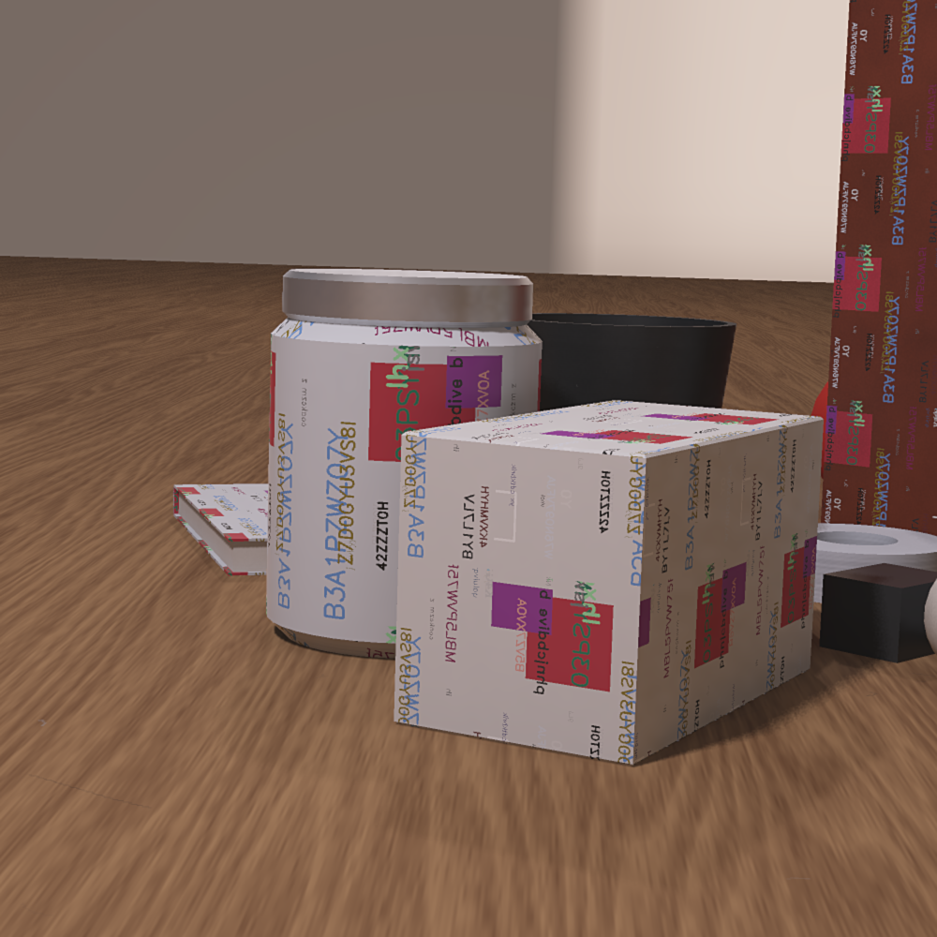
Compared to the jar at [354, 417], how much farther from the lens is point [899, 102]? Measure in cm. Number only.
23.8
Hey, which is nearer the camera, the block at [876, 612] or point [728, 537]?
point [728, 537]
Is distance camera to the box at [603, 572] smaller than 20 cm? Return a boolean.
false
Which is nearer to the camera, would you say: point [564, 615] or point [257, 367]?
point [564, 615]
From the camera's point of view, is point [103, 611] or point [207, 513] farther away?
point [207, 513]
